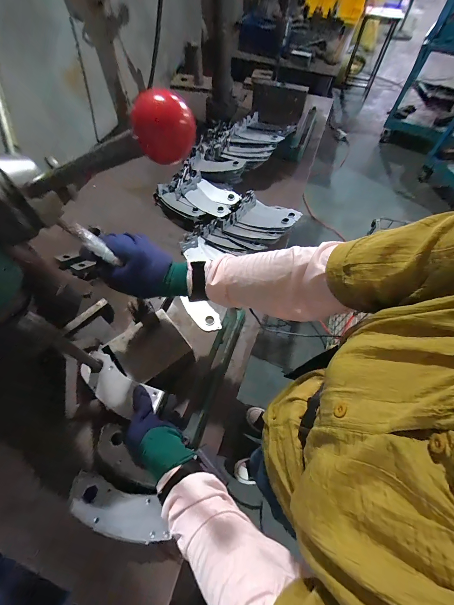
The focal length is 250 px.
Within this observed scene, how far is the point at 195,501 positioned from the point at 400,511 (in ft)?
0.803

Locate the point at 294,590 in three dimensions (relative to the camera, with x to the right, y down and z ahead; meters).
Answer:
(0.062, 0.262, 0.230)

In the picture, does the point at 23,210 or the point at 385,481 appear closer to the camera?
the point at 385,481

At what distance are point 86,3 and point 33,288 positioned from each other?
4.583 ft

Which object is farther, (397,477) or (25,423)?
(25,423)

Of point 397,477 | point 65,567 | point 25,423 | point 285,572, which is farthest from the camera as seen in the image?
point 25,423

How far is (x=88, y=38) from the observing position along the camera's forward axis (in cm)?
113.3

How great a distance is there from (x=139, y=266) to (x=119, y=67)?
1611mm

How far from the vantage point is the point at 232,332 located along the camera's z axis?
0.639 metres

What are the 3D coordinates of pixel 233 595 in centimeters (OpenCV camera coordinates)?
(0.6, 27.7, 24.0)

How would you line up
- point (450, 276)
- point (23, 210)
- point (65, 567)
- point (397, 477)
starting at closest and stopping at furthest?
point (397, 477) → point (450, 276) → point (23, 210) → point (65, 567)

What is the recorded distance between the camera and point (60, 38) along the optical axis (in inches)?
40.28

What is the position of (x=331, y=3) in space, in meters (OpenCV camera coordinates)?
(0.743, -2.137, 1.809)

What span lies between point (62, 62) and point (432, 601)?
5.516 ft

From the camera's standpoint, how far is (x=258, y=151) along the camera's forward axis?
90.0 cm

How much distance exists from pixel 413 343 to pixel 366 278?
87 mm

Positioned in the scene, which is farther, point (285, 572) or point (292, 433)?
point (292, 433)

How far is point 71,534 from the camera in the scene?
0.481 metres

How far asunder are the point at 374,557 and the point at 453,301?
194mm

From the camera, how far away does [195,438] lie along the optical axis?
51.0 centimetres

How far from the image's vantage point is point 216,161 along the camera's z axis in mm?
895

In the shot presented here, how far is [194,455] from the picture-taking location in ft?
1.283

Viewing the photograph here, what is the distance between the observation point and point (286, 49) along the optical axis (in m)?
1.340
